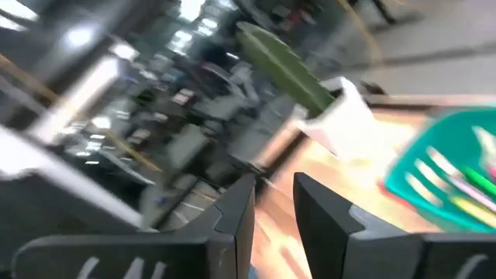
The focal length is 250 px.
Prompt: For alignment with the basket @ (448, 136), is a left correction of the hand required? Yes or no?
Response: no

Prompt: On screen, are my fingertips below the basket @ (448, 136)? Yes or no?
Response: yes

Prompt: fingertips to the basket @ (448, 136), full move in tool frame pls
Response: right 0.278 m, down 0.068 m and forward 0.250 m

